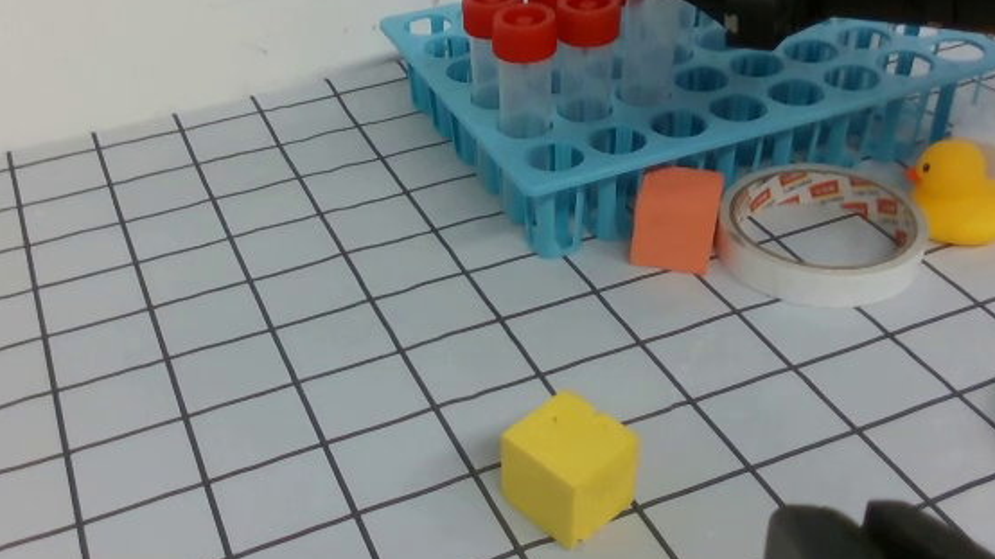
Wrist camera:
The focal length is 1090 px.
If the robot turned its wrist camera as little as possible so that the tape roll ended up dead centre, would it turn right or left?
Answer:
Right
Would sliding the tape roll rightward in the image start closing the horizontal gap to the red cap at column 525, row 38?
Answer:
No
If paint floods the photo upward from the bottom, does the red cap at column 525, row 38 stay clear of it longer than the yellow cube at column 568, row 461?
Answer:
Yes
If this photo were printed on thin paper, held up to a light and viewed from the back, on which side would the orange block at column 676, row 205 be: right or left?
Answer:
Left
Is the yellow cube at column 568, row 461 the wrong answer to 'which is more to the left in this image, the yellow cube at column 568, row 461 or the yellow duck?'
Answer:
No
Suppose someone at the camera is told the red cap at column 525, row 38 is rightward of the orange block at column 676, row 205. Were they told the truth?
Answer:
No
